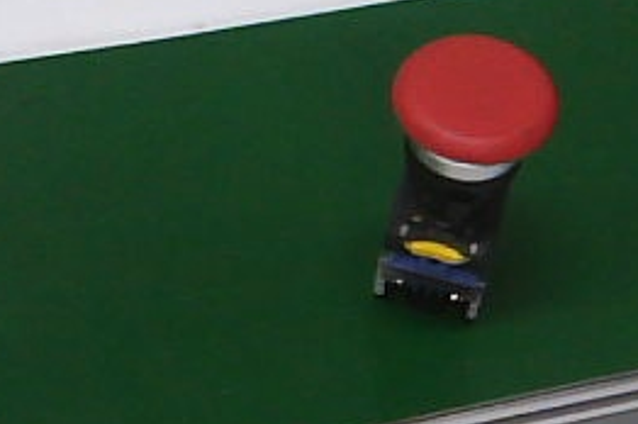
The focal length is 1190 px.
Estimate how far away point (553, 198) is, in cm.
35.6
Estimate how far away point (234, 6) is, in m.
0.491
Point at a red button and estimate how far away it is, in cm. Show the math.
Pixel: (478, 101)
Endpoints: (393, 98), (558, 98)
Size in the image = 558 - 393 = 165 px
True size ≈ 3.6 cm
Distance from the camera = focal length · true size / size in the image = 1190 · 3.6 / 165 = 26.0 cm
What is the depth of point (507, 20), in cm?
39.5
